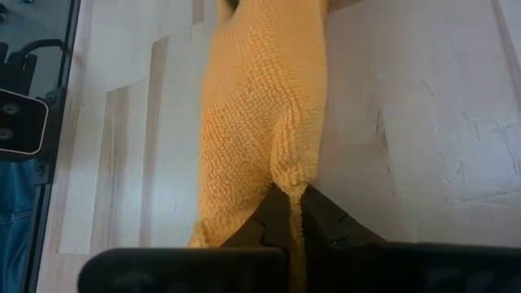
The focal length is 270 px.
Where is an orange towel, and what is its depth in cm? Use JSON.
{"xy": [264, 85], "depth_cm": 10.0}
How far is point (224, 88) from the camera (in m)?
0.108
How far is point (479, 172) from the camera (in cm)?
8.4
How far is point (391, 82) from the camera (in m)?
0.100
